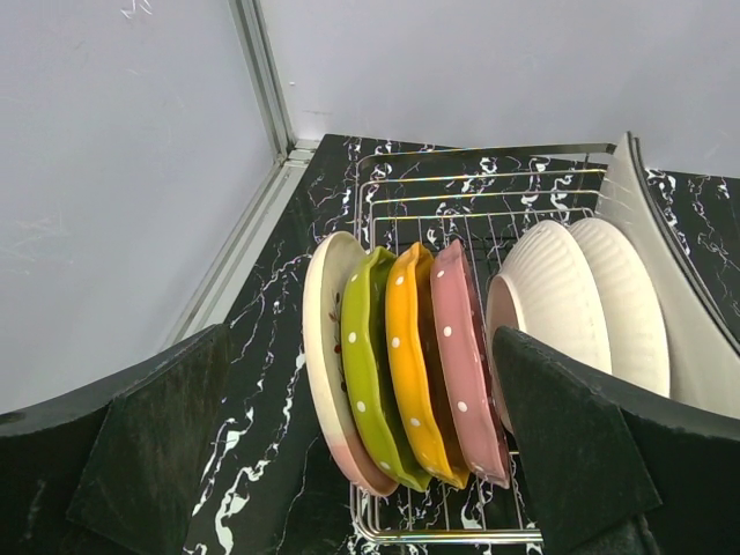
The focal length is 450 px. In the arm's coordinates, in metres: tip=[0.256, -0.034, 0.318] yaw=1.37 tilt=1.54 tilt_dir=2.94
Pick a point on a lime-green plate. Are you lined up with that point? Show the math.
Lime-green plate: at (378, 422)
Spot straight below the gripper: (395, 524)
Error right in the picture ≈ -0.004 m
Error up in the picture ≈ 0.030 m
Picture right, in the arm's axes = (cos(yaw), sin(yaw)) = (cos(1.37), sin(1.37)) = (0.199, 0.980)
Picture up, in the arm's axes = (-sin(yaw), cos(yaw)) = (-0.980, 0.199)
Move = error right · picture right + error up · picture up = -0.004 · (0.199, 0.980) + 0.030 · (-0.980, 0.199) = (-0.030, 0.002) m
Goal = tip + move = (0.256, -0.034) + (-0.030, 0.002) = (0.226, -0.032) m
Length of the move = √((-0.030)² + 0.002²) = 0.030 m
Lined up (within 0.02 m)? 0.030 ≥ 0.02, so no
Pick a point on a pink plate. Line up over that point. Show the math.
Pink plate: at (458, 320)
Spot straight below the gripper: (395, 524)
Error right in the picture ≈ 0.049 m
Error up in the picture ≈ 0.082 m
Picture right, in the arm's axes = (cos(yaw), sin(yaw)) = (cos(1.37), sin(1.37)) = (0.199, 0.980)
Picture up, in the arm's axes = (-sin(yaw), cos(yaw)) = (-0.980, 0.199)
Move = error right · picture right + error up · picture up = 0.049 · (0.199, 0.980) + 0.082 · (-0.980, 0.199) = (-0.071, 0.064) m
Goal = tip + move = (0.256, -0.034) + (-0.071, 0.064) = (0.185, 0.030) m
Length of the move = √((-0.071)² + 0.064²) = 0.096 m
Lined up already (within 0.02 m)? 0.096 ≥ 0.02, so no
